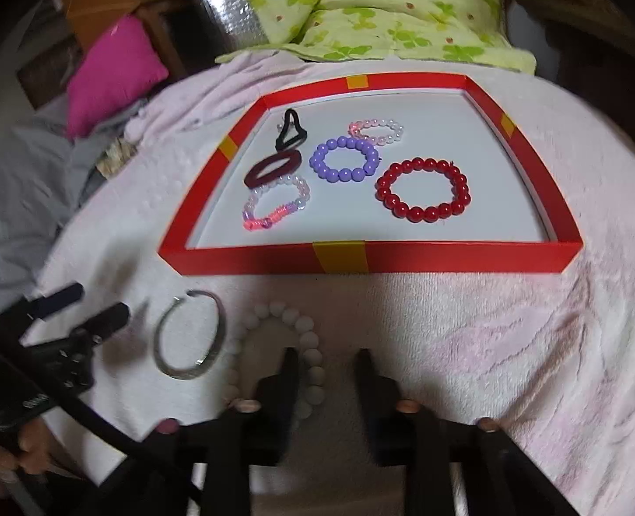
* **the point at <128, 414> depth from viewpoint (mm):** 133
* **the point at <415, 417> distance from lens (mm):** 66
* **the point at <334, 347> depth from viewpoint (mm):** 128
